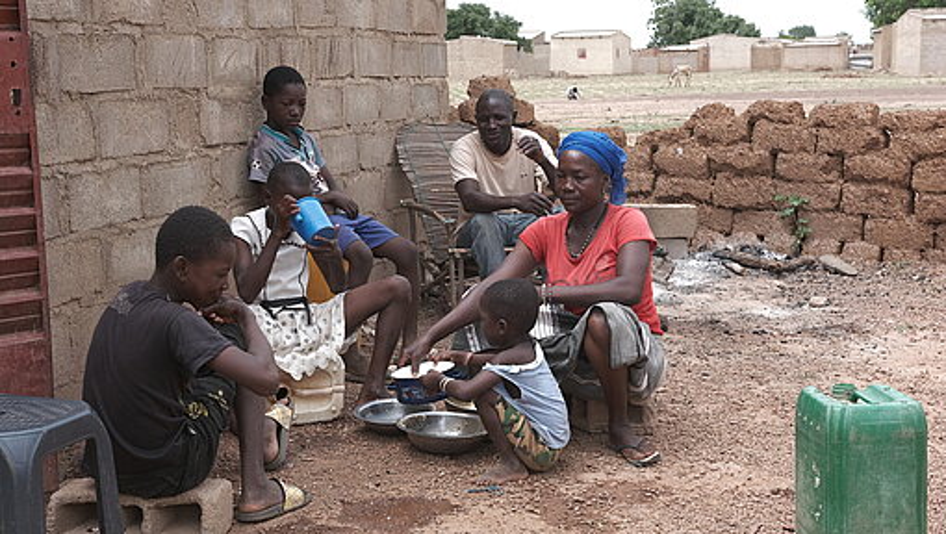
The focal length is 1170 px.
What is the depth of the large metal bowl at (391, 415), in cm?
518.0
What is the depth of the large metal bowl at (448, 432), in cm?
485.5
